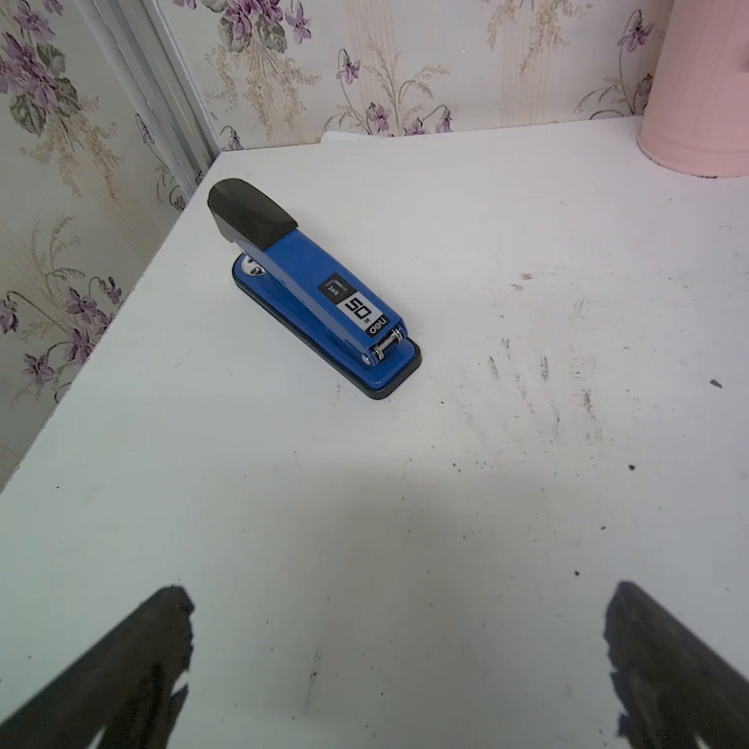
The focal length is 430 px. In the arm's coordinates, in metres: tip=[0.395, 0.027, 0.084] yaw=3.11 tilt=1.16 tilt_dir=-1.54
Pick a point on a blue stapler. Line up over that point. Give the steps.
Blue stapler: at (286, 273)
Going straight down, the gripper lands at: (430, 656)
Offset right in the picture ~ -0.064 m
Offset up in the picture ~ 0.152 m
Picture right, in the arm's axes = (cos(yaw), sin(yaw)) = (cos(3.11), sin(3.11)) = (-1.000, 0.032)
Picture up, in the arm's axes = (-sin(yaw), cos(yaw)) = (-0.032, -1.000)
Move = offset right * picture right + offset up * picture up = -0.064 * (-1.000, 0.032) + 0.152 * (-0.032, -1.000) = (0.059, -0.154) m
Target = tip + move = (0.395, 0.027) + (0.059, -0.154) = (0.454, -0.127) m
Length of the move = sqrt(0.059**2 + (-0.154)**2) = 0.165 m
Already lined up (within 0.02 m)? 0.165 >= 0.02, so no
